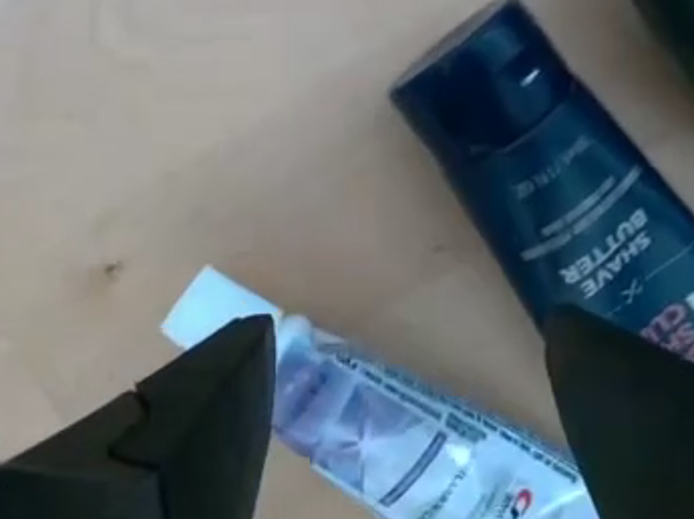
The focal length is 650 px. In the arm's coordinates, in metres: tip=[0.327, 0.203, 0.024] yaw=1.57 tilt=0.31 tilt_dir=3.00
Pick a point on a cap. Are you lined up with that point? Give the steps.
Cap: at (218, 300)
Spot straight below the gripper: (391, 300)
Error right in the picture ≈ -0.035 m
Error up in the picture ≈ 0.000 m
Picture right, in the arm's axes = (cos(yaw), sin(yaw)) = (cos(1.57), sin(1.57)) = (0.001, 1.000)
Picture up, in the arm's axes = (-sin(yaw), cos(yaw)) = (-1.000, 0.001)
Move = error right × picture right + error up × picture up = -0.035 × (0.001, 1.000) + 0.000 × (-1.000, 0.001) = (0.000, -0.035) m
New position = tip + move = (0.327, 0.203) + (0.000, -0.035) = (0.327, 0.168) m
Length of the move = √(0.000² + (-0.035)²) = 0.035 m
Lined up (within 0.02 m)? 0.035 ≥ 0.02, so no
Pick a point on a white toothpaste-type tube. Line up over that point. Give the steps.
White toothpaste-type tube: at (459, 479)
Spot straight below the gripper: (391, 300)
Error right in the picture ≈ 0.012 m
Error up in the picture ≈ -0.031 m
Picture right, in the arm's axes = (cos(yaw), sin(yaw)) = (cos(1.57), sin(1.57)) = (0.001, 1.000)
Picture up, in the arm's axes = (-sin(yaw), cos(yaw)) = (-1.000, 0.001)
Move = error right × picture right + error up × picture up = 0.012 × (0.001, 1.000) + (-0.031) × (-1.000, 0.001) = (0.031, 0.012) m
New position = tip + move = (0.327, 0.203) + (0.031, 0.012) = (0.358, 0.215) m
Length of the move = √(0.031² + 0.012²) = 0.033 m
Lined up before the move (within 0.02 m)? 0.033 ≥ 0.02, so no
